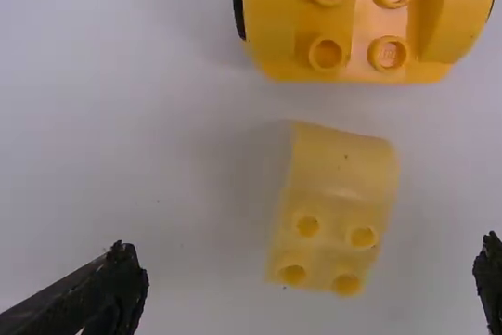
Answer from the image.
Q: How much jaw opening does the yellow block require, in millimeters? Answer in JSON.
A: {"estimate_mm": 31}
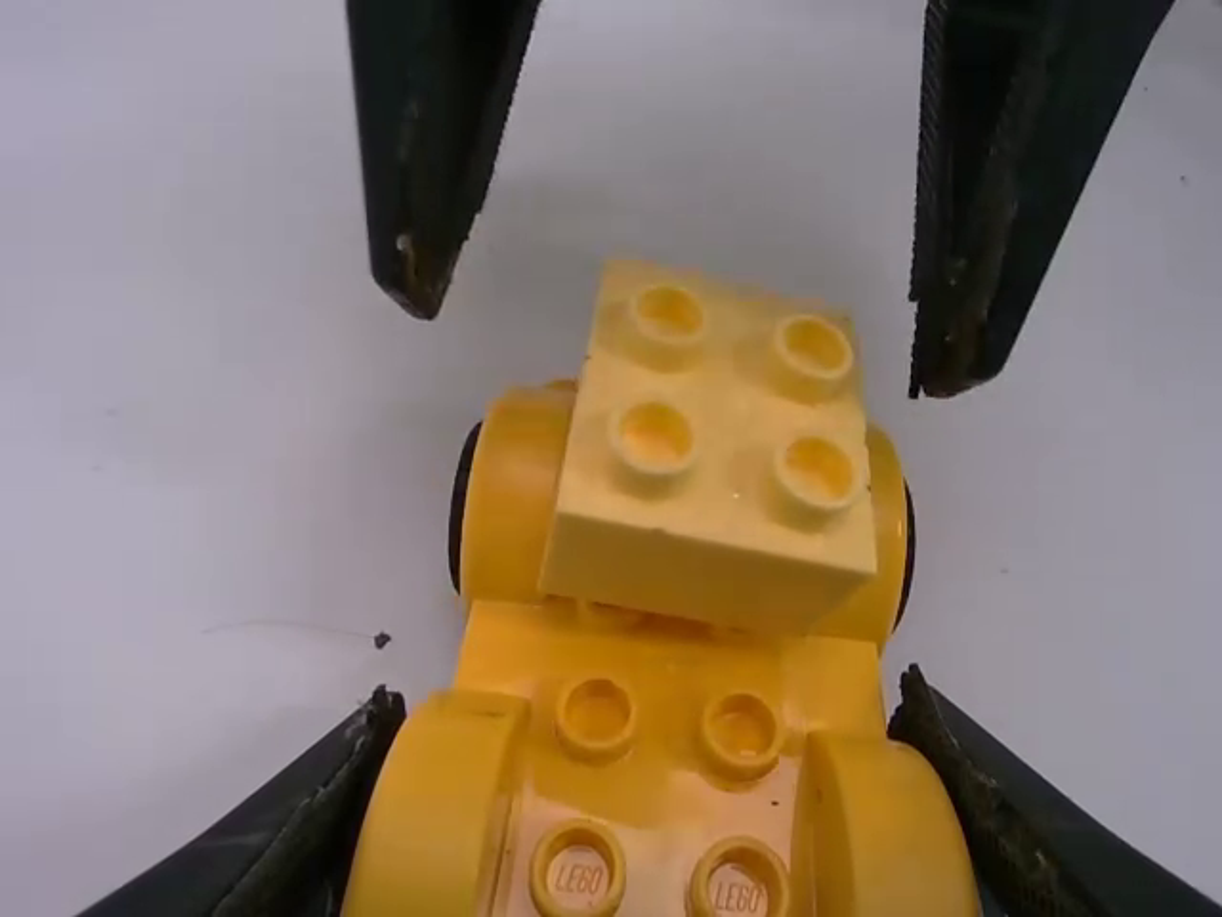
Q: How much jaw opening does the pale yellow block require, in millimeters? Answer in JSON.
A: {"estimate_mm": 32}
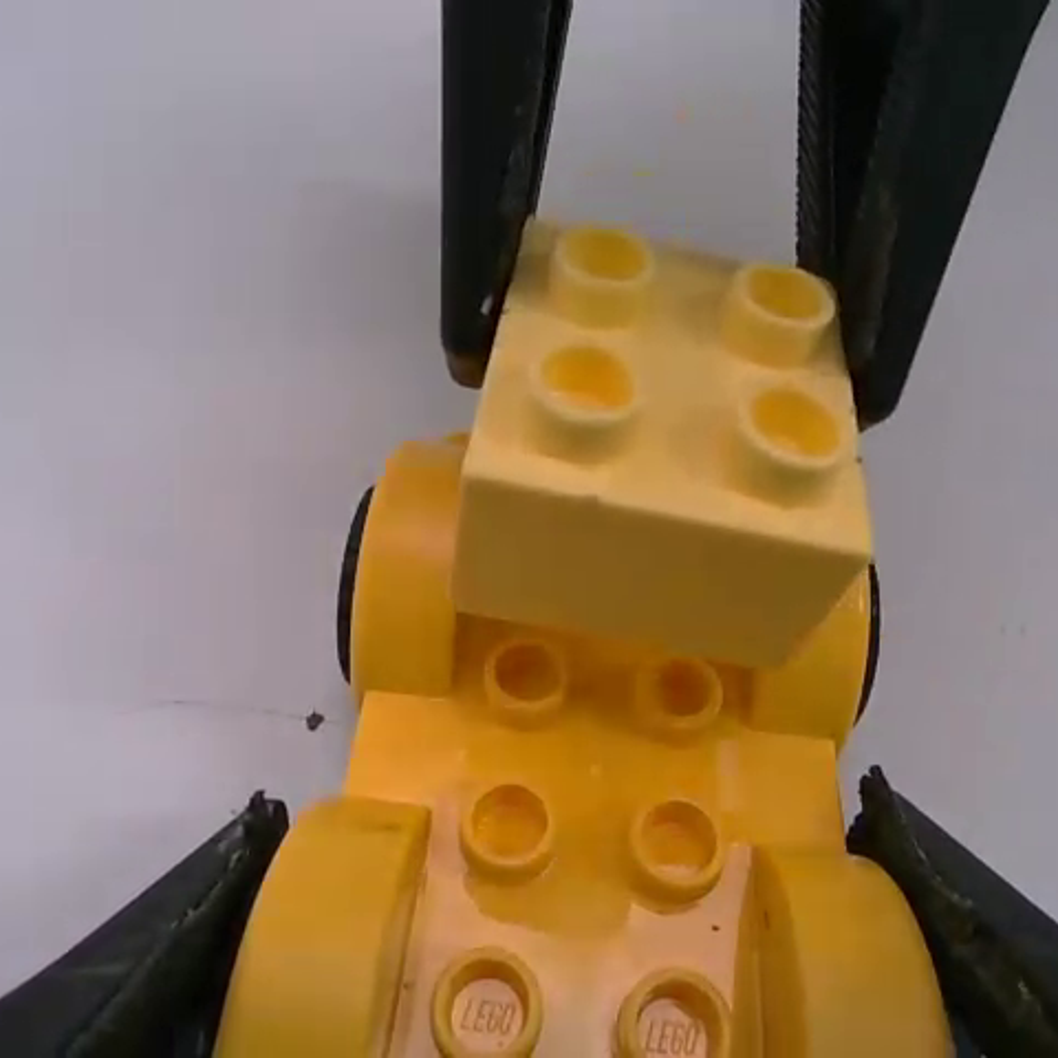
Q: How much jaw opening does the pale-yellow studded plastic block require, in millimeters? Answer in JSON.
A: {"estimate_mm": 32}
